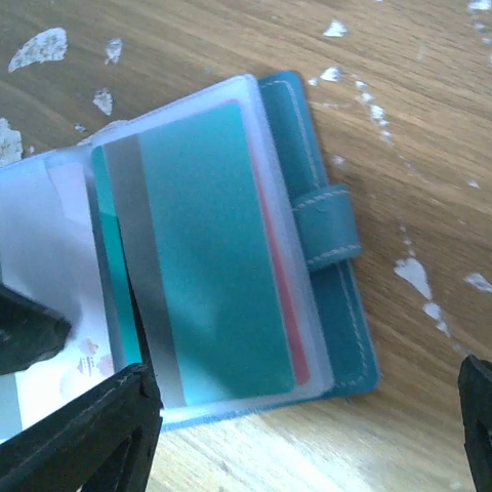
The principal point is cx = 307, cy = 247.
> From the spot where the gripper fingertips meet, where is the teal card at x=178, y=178? I want three numbers in centimetres, along the camera axes x right, y down, z forward.
(-3.9, -5.4, 2.6)
